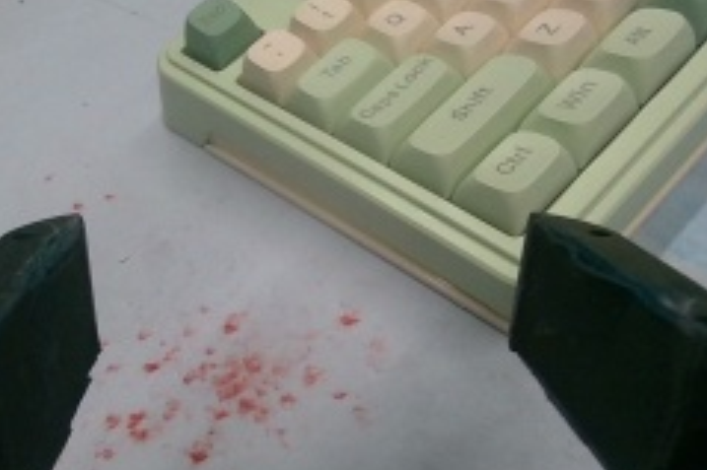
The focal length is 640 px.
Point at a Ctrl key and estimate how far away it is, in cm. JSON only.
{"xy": [522, 175], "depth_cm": 13.7}
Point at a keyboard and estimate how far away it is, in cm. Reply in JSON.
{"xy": [454, 87], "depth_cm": 16.1}
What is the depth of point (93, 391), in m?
0.175
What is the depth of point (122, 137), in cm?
23.5
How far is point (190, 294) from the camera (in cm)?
18.4
